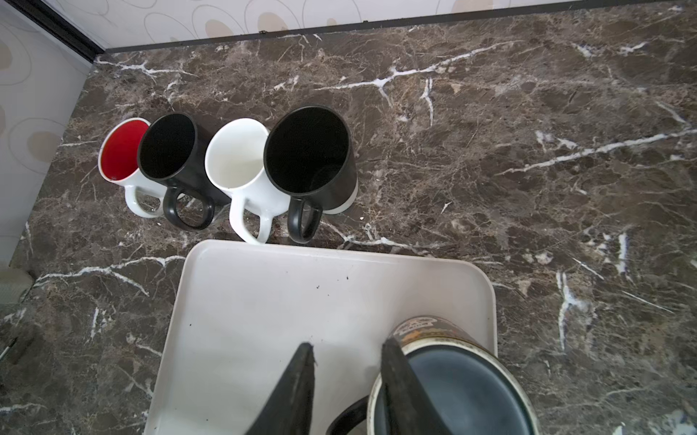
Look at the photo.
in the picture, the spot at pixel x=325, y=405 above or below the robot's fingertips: below
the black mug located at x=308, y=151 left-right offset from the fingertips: left: 4.4 cm
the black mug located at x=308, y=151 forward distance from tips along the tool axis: 23.2 cm
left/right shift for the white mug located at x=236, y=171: left: 13.5 cm
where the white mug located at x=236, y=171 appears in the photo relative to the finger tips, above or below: above
